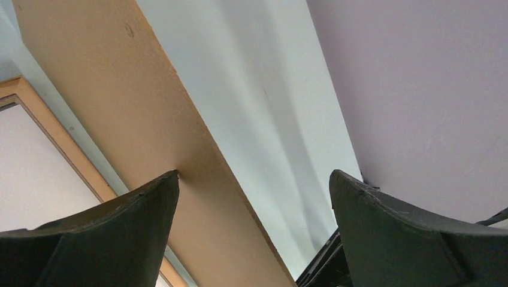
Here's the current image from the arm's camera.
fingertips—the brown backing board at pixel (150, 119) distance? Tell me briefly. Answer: Looks like 67 mm.
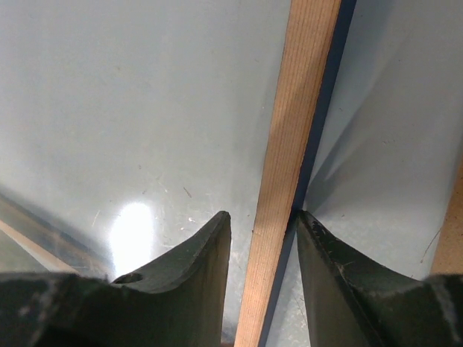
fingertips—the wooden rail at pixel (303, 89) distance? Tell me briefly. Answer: Looks like 63 mm.
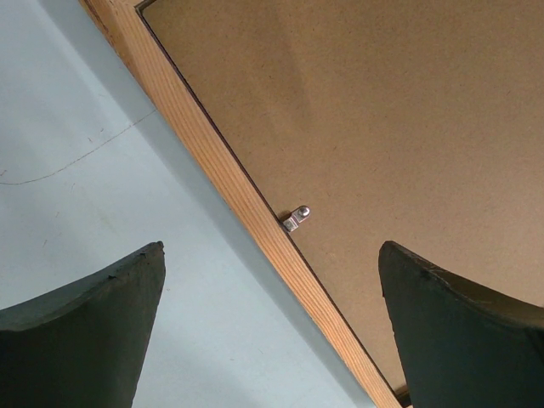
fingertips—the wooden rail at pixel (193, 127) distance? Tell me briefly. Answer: Looks like 67 mm.
